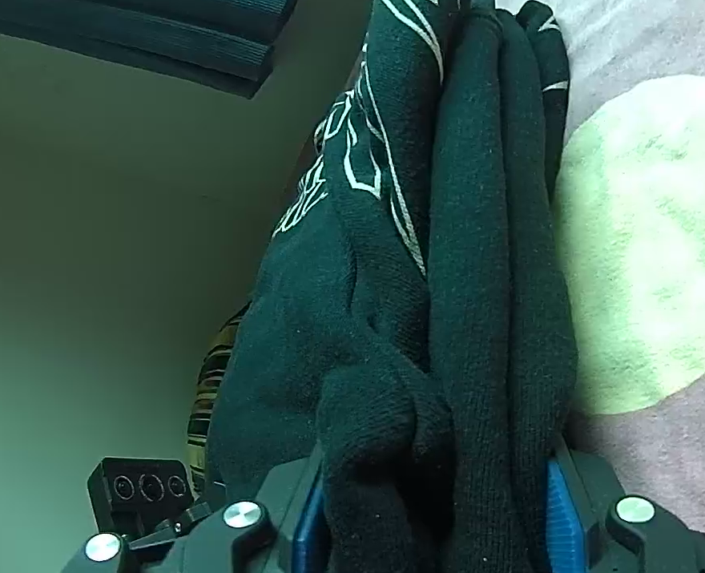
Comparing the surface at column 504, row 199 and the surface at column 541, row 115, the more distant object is the surface at column 541, row 115.
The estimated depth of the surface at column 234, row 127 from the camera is 114.3 cm.
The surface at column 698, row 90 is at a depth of 10.0 cm.
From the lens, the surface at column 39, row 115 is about 119.5 cm away.
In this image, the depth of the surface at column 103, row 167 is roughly 130.6 cm.
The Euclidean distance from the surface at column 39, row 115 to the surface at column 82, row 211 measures 33.8 cm.
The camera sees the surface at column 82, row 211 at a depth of 126.4 cm.
